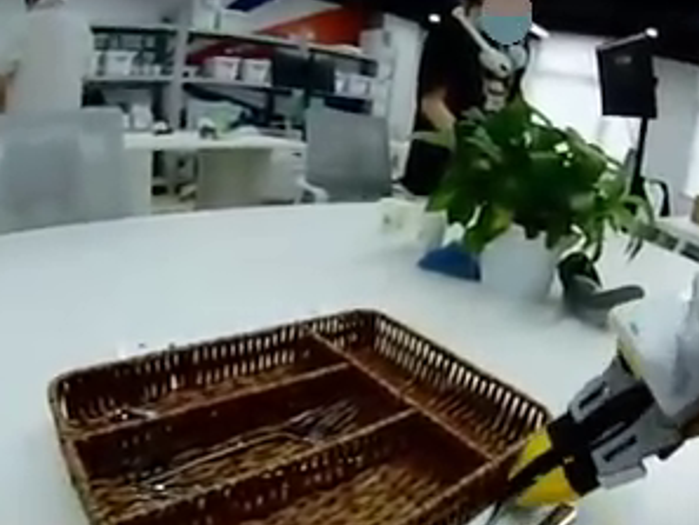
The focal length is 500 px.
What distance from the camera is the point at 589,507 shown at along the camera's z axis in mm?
340

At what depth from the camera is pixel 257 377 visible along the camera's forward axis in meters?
0.459

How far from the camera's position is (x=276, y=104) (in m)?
4.495

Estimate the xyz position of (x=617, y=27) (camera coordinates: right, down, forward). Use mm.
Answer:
(2740, -2478, 4160)

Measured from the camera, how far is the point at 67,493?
0.283 metres

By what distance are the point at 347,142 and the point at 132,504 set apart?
6.887 feet

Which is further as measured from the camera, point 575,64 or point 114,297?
point 575,64

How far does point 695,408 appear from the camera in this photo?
240 mm

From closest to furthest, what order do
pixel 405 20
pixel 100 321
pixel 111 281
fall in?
pixel 100 321
pixel 111 281
pixel 405 20

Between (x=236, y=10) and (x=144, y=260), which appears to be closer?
(x=144, y=260)

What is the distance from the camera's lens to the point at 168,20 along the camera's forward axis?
4.127 m

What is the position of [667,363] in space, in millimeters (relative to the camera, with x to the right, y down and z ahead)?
(184, 53, 240)

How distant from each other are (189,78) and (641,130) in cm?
363.9

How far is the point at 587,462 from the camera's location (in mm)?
295

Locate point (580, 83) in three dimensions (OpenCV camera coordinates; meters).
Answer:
(2.429, -1.937, 4.629)

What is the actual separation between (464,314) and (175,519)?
0.536 meters

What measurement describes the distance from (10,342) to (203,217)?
623 mm

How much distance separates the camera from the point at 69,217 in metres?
0.935

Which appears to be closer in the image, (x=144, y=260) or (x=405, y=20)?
(x=144, y=260)

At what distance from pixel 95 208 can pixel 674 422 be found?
41.82 inches

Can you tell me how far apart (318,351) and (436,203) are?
40.6 centimetres

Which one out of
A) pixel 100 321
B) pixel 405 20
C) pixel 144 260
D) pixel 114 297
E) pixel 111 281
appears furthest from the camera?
pixel 405 20

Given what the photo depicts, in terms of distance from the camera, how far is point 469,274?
34.27 inches
